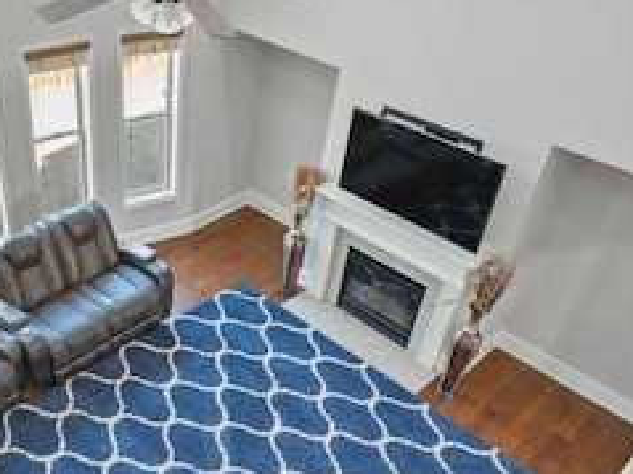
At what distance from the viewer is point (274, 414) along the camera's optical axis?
5.62 meters

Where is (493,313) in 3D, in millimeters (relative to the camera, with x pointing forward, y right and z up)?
(6546, 1410, -669)

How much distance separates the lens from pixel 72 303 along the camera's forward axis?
5552 millimetres

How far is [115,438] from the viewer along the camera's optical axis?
506 cm

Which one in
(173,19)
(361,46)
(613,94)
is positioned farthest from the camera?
(361,46)

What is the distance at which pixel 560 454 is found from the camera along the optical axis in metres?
5.89

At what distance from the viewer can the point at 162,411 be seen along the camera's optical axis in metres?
5.37

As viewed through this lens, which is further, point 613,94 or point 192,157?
point 192,157

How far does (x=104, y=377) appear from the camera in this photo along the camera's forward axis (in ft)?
18.1

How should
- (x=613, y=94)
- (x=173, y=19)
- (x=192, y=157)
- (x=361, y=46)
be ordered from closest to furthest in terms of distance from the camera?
(x=173, y=19) → (x=613, y=94) → (x=361, y=46) → (x=192, y=157)

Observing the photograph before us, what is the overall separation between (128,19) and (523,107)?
10.6 ft

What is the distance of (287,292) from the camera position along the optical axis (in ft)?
22.7

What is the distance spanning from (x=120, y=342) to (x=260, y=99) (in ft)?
10.7

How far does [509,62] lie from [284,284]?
276cm

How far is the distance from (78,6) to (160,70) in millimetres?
3451

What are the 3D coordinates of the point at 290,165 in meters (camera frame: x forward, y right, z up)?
(7.79, -0.36, 0.76)

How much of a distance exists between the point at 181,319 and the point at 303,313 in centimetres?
115

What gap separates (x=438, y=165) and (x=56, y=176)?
130 inches

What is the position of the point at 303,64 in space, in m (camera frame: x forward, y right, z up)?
(7.24, -0.21, 1.69)

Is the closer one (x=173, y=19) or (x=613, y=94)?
(x=173, y=19)

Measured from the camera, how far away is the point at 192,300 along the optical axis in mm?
6646

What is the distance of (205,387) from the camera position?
5672 millimetres
